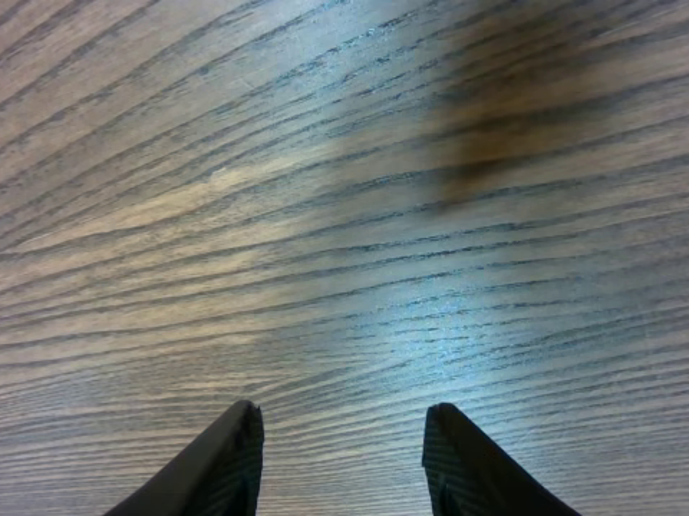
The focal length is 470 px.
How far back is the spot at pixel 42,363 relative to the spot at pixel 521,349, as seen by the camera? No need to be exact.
43 mm
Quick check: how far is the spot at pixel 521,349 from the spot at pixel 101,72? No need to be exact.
138 mm
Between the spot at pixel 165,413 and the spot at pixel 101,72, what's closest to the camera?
The spot at pixel 101,72
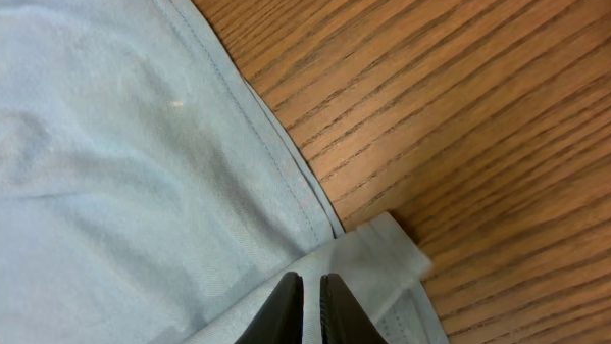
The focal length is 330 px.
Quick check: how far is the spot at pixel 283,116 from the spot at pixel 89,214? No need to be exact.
129 mm
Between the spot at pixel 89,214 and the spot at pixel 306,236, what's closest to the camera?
The spot at pixel 306,236
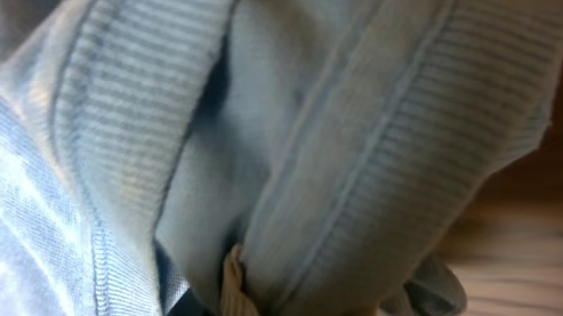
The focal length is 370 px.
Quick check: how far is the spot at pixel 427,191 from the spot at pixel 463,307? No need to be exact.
40 mm
